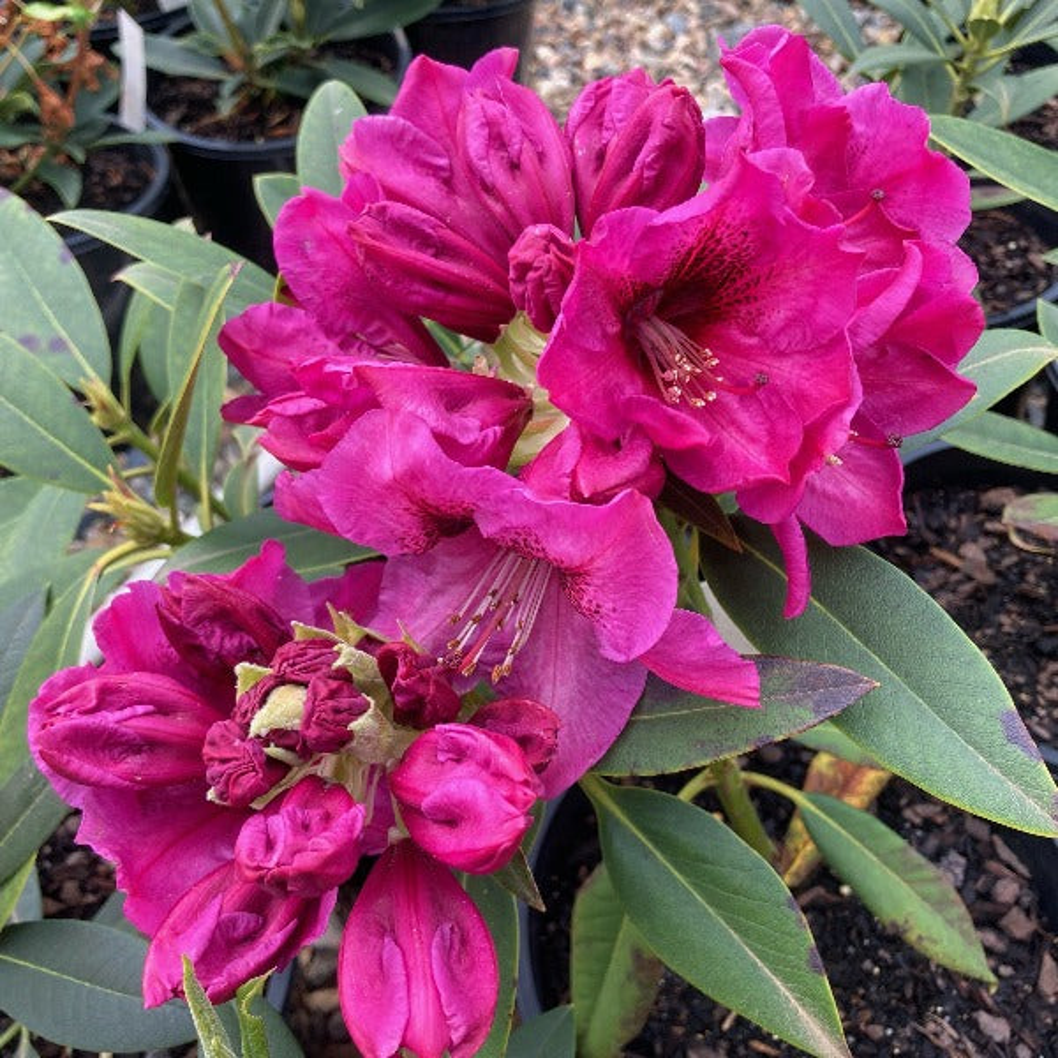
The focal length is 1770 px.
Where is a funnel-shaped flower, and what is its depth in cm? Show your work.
Position in the image: (707, 332)
Edges: (559, 406), (856, 254)
Apparent size = sqrt((856 - 559)**2 + (406 - 254)**2) = 334 px
Real size ~ 6.6 cm
Distance = focal length * real size / apparent size = 1770 * 6.6 / 334 = 35.0 cm
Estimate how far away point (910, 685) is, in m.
0.399
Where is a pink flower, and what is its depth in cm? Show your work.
Position in the image: (517, 582)
Edges: (327, 462), (753, 702)
Apparent size = sqrt((753 - 327)**2 + (702 - 462)**2) = 489 px
Real size ~ 10.0 cm
Distance = focal length * real size / apparent size = 1770 * 10.0 / 489 = 36.2 cm
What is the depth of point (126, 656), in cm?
37.2
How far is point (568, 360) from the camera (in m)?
0.340
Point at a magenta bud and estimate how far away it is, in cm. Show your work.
Position in the image: (122, 730)
Edges: (36, 727), (205, 734)
Apparent size = sqrt((205 - 36)**2 + (734 - 727)**2) = 169 px
Real size ~ 3.4 cm
Distance = focal length * real size / apparent size = 1770 * 3.4 / 169 = 35.6 cm
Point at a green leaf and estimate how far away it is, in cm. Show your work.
Position in the image: (729, 725)
Edges: (595, 767), (866, 679)
Apparent size = sqrt((866 - 595)**2 + (767 - 679)**2) = 285 px
Real size ~ 6.2 cm
Distance = focal length * real size / apparent size = 1770 * 6.2 / 285 = 38.5 cm
